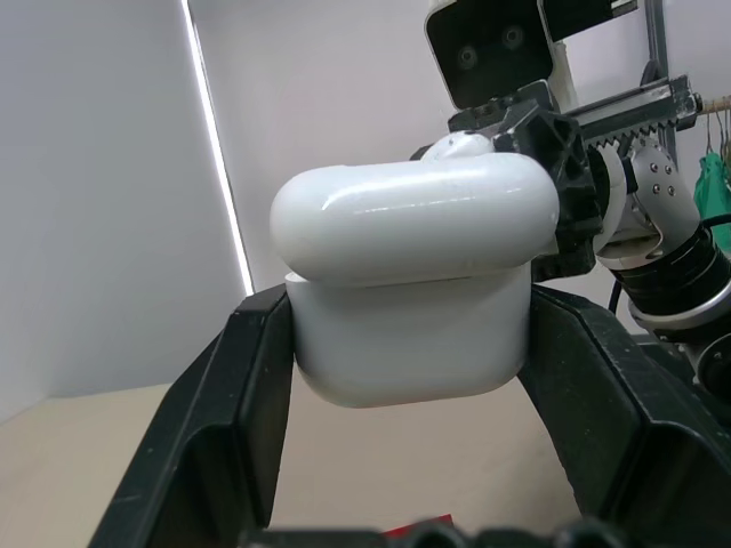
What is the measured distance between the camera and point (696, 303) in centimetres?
26.0

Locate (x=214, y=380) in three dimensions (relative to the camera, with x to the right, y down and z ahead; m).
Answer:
(-0.022, 0.015, 0.065)

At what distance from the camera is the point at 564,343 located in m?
0.078

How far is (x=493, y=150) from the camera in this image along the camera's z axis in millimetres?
102

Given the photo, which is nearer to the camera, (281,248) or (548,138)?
(281,248)

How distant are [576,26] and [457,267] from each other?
0.470 ft

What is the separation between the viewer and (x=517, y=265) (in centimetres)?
8.0

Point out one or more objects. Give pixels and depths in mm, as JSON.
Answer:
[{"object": "white case", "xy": [411, 308], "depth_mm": 85}]

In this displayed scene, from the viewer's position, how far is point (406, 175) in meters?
0.075

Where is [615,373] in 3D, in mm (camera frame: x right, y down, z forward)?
(36, 14, 64)

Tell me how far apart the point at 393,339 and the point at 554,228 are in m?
0.035

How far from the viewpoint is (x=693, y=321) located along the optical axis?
263 millimetres

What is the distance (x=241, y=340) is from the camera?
7.2cm

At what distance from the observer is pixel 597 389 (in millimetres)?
66

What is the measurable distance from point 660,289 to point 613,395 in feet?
0.810

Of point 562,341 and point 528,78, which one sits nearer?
point 562,341

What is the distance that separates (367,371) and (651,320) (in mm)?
260

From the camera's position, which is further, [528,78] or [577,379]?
[528,78]
